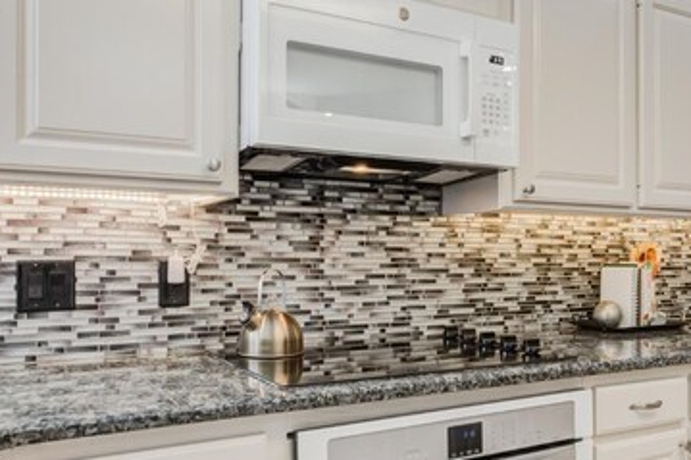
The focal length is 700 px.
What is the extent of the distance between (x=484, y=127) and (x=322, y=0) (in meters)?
0.56

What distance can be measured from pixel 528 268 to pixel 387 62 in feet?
3.56

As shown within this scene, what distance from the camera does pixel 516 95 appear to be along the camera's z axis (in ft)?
6.59

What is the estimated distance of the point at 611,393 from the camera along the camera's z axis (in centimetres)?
187

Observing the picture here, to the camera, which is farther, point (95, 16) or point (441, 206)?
point (441, 206)

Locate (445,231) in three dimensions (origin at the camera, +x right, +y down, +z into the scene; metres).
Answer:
(0.35, 0.01, 2.38)

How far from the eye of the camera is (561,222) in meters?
2.63

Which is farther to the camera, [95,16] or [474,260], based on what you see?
[474,260]

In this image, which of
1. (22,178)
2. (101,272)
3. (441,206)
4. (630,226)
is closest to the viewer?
(22,178)

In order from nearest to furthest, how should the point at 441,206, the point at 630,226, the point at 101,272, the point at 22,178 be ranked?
the point at 22,178 < the point at 101,272 < the point at 441,206 < the point at 630,226

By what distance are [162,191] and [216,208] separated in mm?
345

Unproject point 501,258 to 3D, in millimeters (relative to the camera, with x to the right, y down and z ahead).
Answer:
(566, 105, 2501)

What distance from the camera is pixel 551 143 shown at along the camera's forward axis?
2.18 metres

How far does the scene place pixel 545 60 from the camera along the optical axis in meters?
2.18

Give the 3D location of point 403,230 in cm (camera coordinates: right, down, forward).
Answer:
(19, 0, 230)

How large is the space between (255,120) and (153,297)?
59 cm

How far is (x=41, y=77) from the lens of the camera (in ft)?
5.06

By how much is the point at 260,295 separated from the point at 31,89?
2.58 feet

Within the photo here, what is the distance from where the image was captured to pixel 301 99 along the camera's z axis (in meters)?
1.72

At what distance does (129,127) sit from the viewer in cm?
162

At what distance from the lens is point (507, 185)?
2096 mm

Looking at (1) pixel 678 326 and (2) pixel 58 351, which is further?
(1) pixel 678 326

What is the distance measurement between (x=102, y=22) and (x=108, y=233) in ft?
1.82
